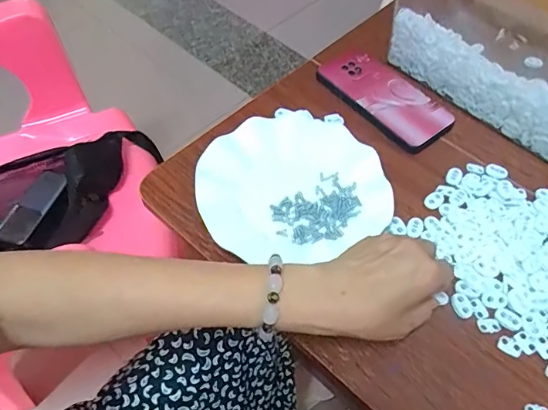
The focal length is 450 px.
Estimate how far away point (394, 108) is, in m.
0.531
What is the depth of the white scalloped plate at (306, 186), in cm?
45.3
